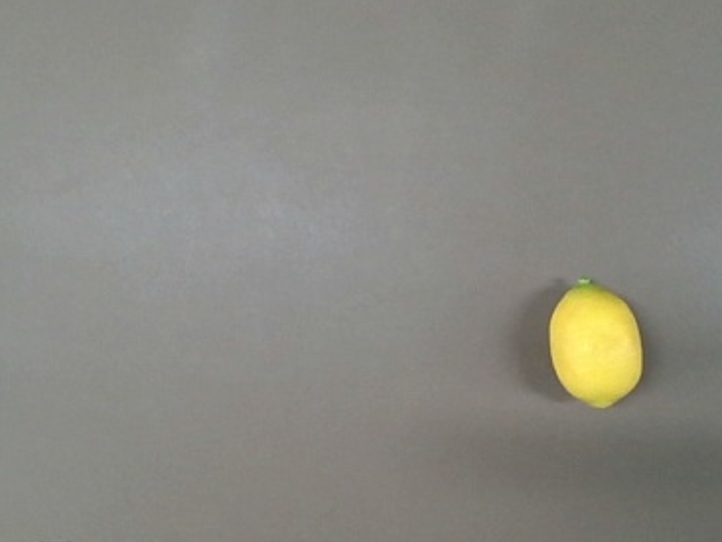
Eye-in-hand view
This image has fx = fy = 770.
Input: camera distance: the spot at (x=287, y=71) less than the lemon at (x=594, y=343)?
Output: no
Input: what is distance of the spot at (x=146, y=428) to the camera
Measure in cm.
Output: 62.6
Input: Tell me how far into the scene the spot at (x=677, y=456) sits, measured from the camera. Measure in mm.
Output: 581
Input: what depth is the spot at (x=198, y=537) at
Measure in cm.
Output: 62.1
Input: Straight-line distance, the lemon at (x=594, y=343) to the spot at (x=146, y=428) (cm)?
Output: 36.2
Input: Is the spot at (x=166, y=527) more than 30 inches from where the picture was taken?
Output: no
